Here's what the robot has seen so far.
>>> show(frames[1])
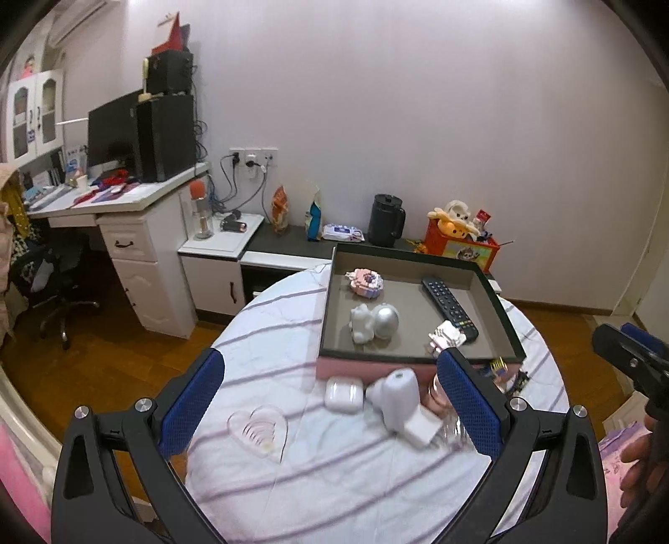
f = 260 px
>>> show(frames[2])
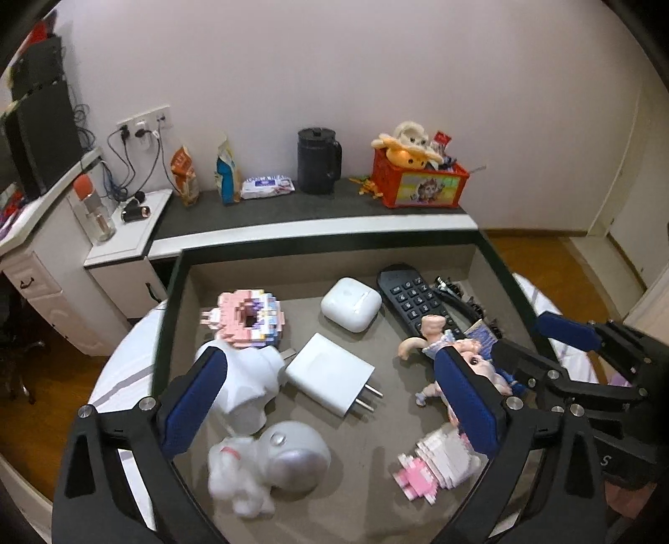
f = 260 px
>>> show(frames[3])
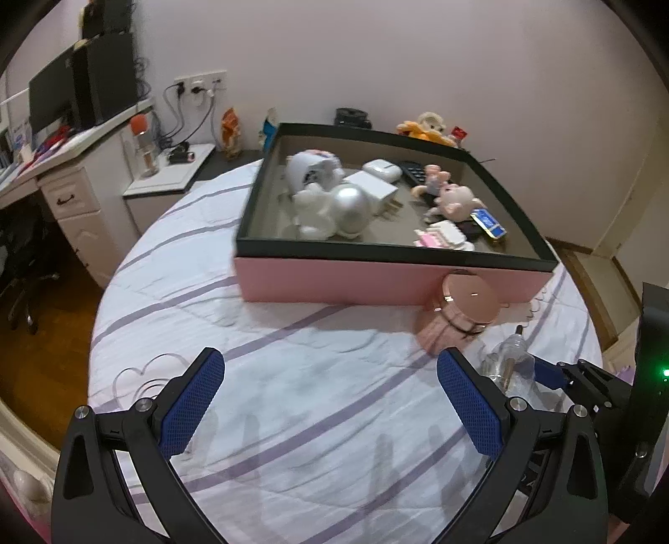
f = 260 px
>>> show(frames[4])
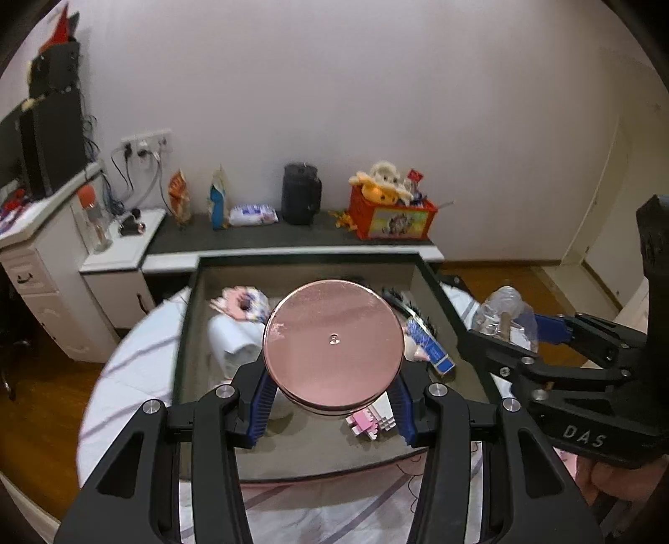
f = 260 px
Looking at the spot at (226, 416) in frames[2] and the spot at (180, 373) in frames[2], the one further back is the spot at (180, 373) in frames[2].
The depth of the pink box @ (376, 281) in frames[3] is 17.3 centimetres.
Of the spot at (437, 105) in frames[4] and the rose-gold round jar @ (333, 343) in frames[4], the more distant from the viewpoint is the spot at (437, 105) in frames[4].
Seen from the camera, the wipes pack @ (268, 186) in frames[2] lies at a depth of 89.4 centimetres.
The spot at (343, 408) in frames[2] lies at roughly 14.7 centimetres from the camera.
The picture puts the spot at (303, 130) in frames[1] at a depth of 103.4 centimetres.
